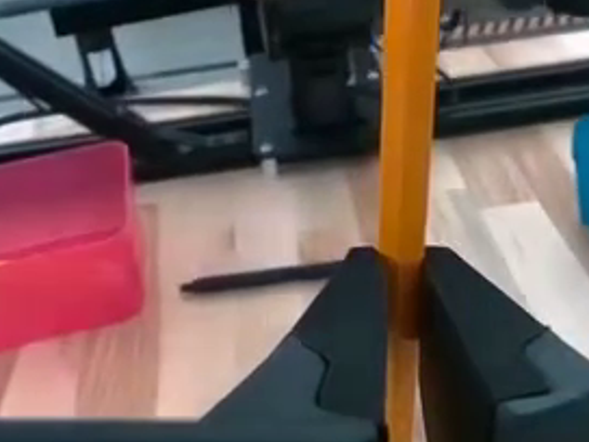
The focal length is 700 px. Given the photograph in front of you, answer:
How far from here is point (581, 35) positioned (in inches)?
27.82

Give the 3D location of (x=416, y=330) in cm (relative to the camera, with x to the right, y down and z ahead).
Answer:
(1.7, 1.5, 10.0)

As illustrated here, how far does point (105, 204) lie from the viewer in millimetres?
524

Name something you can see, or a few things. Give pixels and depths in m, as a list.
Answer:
- orange pencil [414, 35]: 0.089 m

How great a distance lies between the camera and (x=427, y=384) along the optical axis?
0.09 meters

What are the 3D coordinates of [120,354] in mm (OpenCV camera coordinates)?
(-105, 79, 432)

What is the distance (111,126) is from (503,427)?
1.739ft

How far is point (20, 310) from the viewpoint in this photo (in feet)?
1.41

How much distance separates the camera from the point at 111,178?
0.52 metres

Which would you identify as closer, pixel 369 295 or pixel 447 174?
pixel 369 295

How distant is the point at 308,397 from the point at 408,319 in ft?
0.13

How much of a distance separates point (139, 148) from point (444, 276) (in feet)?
1.67

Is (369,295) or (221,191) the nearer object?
(369,295)

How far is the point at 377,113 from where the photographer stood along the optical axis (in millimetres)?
579

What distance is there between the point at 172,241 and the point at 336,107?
17.1cm

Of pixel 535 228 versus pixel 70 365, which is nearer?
pixel 70 365

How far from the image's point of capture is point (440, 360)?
8.4cm

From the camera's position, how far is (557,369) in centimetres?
6.7
